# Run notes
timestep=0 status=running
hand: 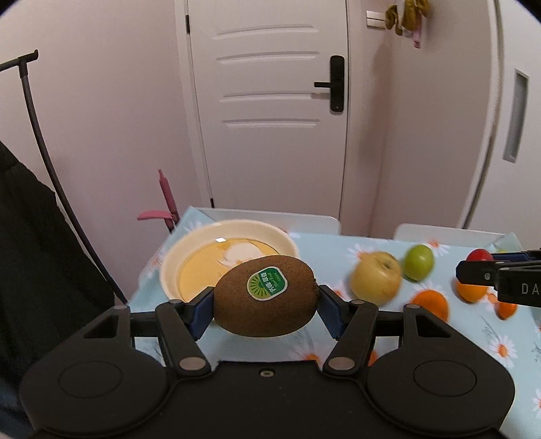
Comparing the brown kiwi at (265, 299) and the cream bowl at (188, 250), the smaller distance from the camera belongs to the brown kiwi.
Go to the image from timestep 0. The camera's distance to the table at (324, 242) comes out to 0.418 m.
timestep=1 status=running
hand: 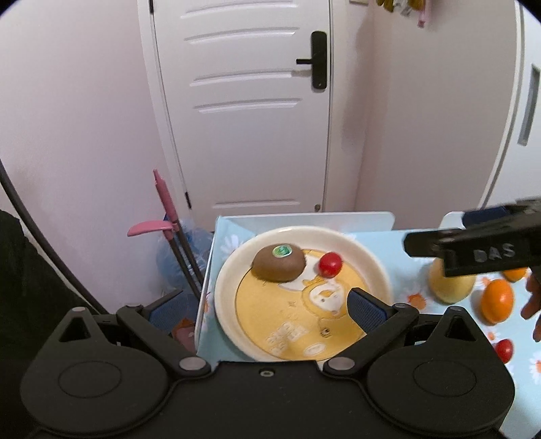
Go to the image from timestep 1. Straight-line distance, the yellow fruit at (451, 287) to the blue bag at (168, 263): 0.890 m.
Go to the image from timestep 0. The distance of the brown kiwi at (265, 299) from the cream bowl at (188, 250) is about 0.301 m.
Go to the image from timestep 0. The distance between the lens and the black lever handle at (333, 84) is 0.964 m.
